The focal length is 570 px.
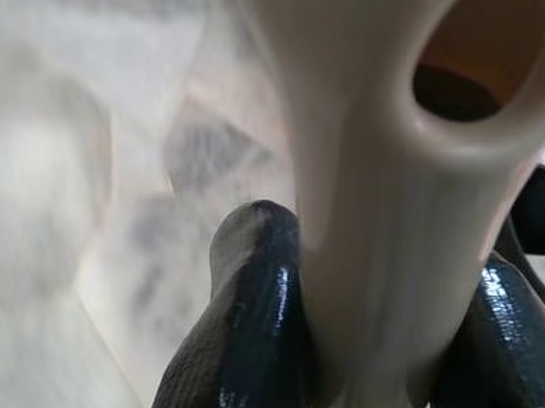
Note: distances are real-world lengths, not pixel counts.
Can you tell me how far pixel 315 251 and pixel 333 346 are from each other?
0.014m

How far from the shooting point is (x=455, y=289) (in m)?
0.061

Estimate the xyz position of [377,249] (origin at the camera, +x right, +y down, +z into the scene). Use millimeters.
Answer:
(11, 5, 58)

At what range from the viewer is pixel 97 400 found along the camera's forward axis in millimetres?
671

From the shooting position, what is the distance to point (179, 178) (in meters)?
0.849

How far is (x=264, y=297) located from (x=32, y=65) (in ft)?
2.795

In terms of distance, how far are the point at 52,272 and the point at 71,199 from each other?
10.6 cm

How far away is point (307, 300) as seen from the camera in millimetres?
69

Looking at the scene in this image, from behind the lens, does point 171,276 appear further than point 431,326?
Yes

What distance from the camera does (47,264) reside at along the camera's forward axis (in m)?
0.713

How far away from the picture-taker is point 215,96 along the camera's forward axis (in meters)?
0.944

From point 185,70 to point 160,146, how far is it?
0.156 meters

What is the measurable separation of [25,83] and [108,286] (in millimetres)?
313

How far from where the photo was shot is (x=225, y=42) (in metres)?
1.006

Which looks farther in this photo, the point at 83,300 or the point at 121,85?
the point at 121,85

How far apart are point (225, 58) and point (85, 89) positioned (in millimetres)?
256

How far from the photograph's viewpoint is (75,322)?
69.8cm

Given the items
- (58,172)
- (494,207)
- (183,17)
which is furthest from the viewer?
(183,17)

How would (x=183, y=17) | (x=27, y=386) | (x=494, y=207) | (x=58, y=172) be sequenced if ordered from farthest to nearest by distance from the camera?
(x=183, y=17), (x=58, y=172), (x=27, y=386), (x=494, y=207)

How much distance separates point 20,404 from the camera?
24.98 inches

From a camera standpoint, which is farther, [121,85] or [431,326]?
[121,85]

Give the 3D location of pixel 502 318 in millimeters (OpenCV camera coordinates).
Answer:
(27, 13, 63)

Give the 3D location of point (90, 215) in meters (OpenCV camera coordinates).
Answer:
(-0.241, 0.016, 0.766)
